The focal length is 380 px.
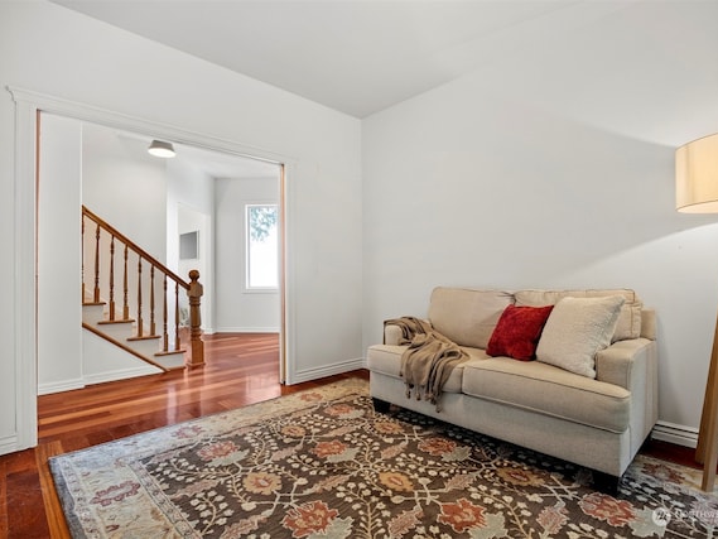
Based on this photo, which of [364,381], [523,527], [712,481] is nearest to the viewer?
[523,527]

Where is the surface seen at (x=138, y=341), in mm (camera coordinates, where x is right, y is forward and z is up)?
(-2284, 3849, -743)

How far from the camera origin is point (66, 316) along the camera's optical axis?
10.8ft

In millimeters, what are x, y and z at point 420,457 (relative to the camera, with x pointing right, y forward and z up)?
(330, 2074, -1012)

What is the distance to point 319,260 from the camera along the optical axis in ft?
12.3

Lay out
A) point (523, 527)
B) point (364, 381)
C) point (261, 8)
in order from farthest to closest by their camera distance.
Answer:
point (364, 381) > point (261, 8) > point (523, 527)

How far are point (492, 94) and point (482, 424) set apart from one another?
2.49 metres

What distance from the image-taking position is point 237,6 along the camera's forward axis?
93.1 inches

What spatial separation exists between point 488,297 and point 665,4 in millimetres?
2038

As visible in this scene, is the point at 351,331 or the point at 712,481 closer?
the point at 712,481

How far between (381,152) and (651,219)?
2.37 metres

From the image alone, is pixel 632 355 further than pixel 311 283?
No

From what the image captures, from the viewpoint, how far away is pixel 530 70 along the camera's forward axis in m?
2.90

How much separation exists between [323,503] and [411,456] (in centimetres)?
61

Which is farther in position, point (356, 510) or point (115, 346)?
point (115, 346)

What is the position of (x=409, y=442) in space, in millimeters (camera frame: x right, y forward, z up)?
(293, 2258, -1014)

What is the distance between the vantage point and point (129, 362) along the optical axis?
12.3 ft

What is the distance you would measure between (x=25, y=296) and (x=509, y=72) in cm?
364

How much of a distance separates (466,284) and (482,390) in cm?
128

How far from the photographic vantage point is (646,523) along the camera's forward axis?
1573 mm

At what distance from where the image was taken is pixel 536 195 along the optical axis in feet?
9.43

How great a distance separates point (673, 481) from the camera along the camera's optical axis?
190 centimetres

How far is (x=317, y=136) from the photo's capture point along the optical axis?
12.3 ft
